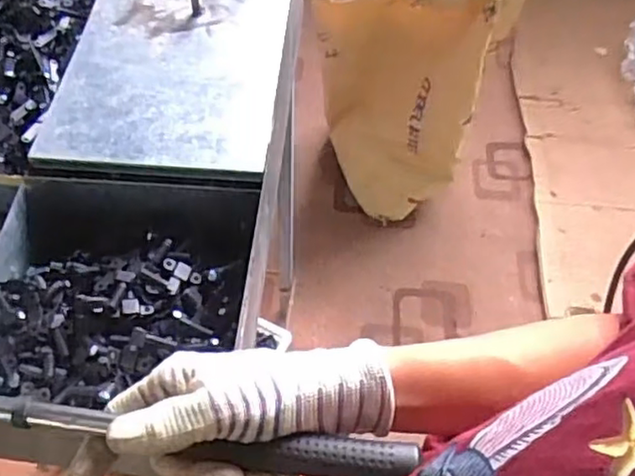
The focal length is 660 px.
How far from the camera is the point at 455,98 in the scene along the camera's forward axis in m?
1.478

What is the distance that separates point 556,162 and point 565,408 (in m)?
1.734

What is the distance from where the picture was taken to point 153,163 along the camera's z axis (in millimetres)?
544

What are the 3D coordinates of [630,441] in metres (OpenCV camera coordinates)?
(0.091, 0.060, 0.205)

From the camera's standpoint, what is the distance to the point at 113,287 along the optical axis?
1.697 feet

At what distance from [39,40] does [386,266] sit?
1069mm

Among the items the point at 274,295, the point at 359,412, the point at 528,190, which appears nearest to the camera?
the point at 359,412

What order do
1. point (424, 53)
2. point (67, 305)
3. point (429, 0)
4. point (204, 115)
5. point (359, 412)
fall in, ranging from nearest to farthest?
1. point (359, 412)
2. point (67, 305)
3. point (204, 115)
4. point (429, 0)
5. point (424, 53)

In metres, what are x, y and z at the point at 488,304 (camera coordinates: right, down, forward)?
(0.390, 0.157, 1.592)

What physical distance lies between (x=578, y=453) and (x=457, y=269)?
1.439 metres

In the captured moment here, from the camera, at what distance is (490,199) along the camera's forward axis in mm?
1777

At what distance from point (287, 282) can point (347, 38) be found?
1.822ft

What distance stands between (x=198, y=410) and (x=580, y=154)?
1.765 m

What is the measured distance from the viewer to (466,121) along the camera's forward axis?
4.969 feet

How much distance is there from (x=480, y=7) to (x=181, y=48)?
0.814 metres

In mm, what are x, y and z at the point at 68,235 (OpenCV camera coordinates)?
(-234, -3, 598)

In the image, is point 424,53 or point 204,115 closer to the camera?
point 204,115

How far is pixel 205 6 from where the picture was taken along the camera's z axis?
67.9cm

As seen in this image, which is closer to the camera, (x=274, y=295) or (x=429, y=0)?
(x=429, y=0)

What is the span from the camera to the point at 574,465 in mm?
214

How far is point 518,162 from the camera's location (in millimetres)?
1909

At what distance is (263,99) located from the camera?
1.923 ft
